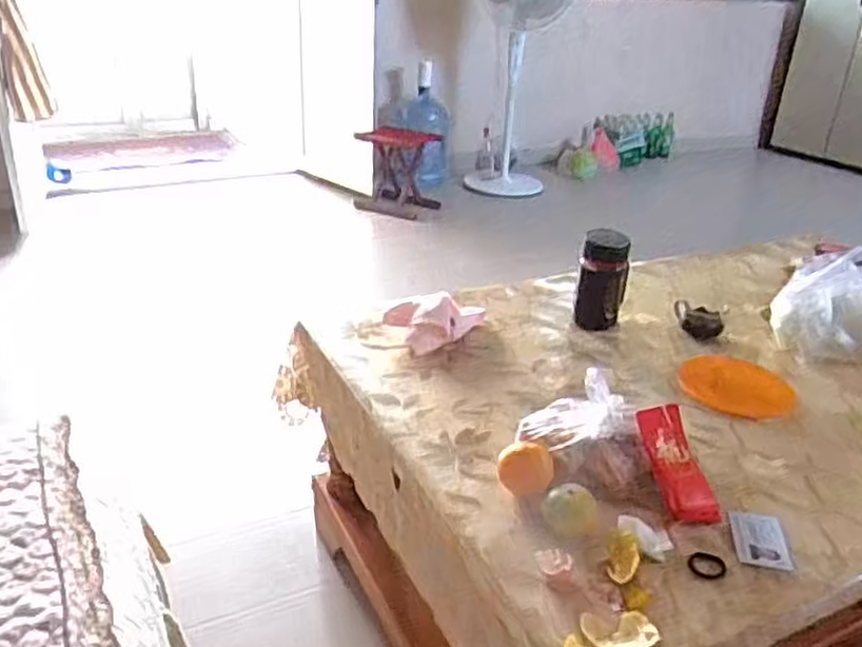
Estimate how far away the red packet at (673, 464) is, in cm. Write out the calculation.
Endpoints: (652, 407), (699, 524)
Real size ≈ 14.6 cm
Size in the image = √((699 − 652)² + (524 − 407)²) = 126 px
Focal length ≈ 740 px
Depth = focal length × real size ÷ size in the image = 740 × 14.6 ÷ 126 = 85.7 cm
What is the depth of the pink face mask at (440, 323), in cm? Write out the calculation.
Endpoints: (405, 344), (484, 308)
Real size ≈ 14.1 cm
Size in the image = √((484 − 405)² + (344 − 308)²) = 87 px
Depth = focal length × real size ÷ size in the image = 740 × 14.1 ÷ 87 = 119.9 cm
